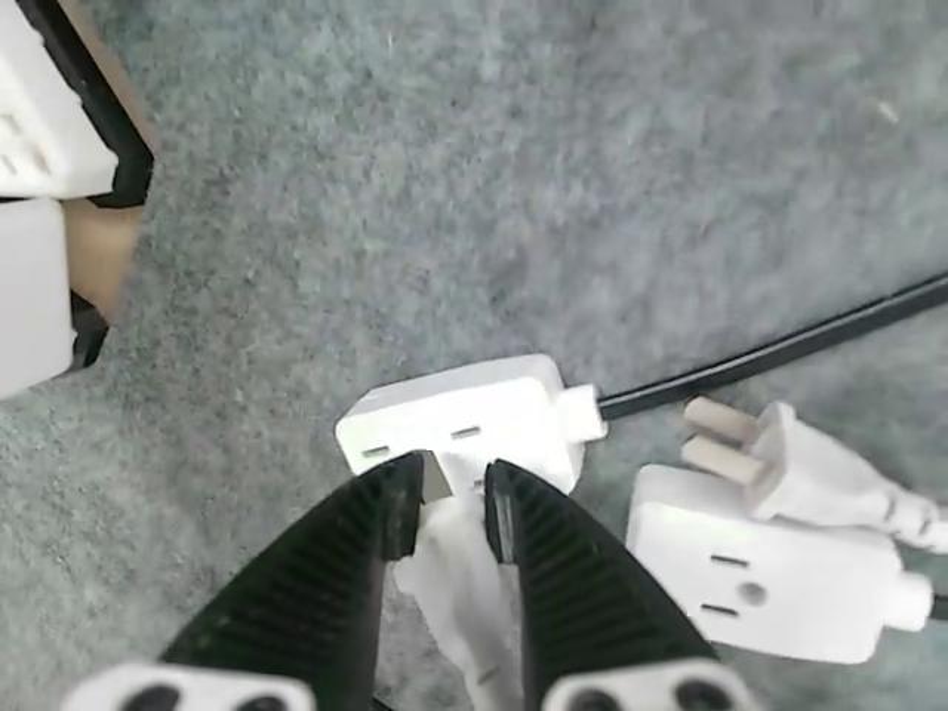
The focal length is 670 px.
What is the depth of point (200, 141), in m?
0.150
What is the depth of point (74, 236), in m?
0.168
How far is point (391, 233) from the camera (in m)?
0.146
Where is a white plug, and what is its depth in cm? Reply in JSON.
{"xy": [781, 588], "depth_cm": 13.2}
